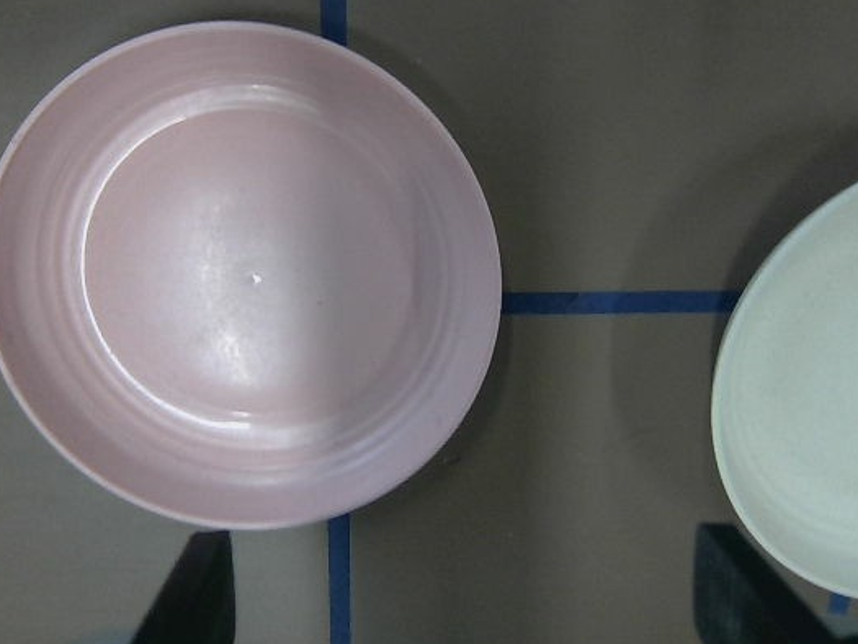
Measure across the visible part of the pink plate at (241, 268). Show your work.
Real size ~ 21.0 cm
Edges: (239, 23), (239, 527)
Apparent size = 527 - 23 = 504 px
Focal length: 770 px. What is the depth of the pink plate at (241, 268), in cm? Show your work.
Distance = focal length * real size / apparent size = 770 * 21.0 / 504 = 32.1 cm
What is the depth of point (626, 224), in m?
0.322
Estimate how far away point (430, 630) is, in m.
0.384
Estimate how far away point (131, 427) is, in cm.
34.0
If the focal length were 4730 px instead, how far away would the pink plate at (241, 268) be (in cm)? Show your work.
Distance = focal length * real size / apparent size = 4730 * 21.0 / 504 = 197.1 cm
